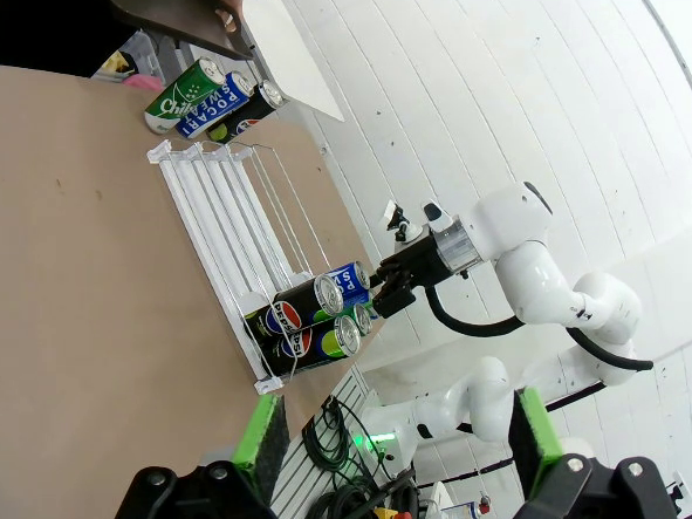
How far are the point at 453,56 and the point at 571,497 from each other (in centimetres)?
217.5

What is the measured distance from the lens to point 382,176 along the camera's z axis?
211.4cm

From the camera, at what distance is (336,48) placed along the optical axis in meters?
2.087

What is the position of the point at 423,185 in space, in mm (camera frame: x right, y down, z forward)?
(382, -364, 2055)

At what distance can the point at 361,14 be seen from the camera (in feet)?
6.610

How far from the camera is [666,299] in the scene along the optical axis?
1.717m

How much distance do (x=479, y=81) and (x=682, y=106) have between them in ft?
3.594

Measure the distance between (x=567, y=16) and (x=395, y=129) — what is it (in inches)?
43.43

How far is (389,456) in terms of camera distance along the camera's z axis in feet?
3.348

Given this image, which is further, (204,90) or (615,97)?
(615,97)

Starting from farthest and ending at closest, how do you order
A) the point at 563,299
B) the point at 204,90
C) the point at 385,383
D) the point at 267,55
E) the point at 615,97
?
1. the point at 385,383
2. the point at 615,97
3. the point at 267,55
4. the point at 563,299
5. the point at 204,90

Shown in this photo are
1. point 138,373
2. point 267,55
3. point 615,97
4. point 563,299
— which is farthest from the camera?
point 615,97

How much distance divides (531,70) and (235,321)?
6.257 ft

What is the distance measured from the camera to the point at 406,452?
1.022 meters

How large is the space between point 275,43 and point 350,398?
114.7 centimetres

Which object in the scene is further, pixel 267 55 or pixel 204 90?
pixel 267 55

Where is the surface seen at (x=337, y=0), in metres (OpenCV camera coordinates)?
(-0.037, -1.424, 2.041)

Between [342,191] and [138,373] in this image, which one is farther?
[342,191]

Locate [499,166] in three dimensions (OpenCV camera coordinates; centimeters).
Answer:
(73.7, -44.5, 192.2)

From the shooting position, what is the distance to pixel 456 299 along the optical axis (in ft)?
6.811

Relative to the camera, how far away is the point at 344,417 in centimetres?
99.7

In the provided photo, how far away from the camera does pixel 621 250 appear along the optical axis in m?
1.775

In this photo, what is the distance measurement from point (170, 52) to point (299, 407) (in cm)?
233.0
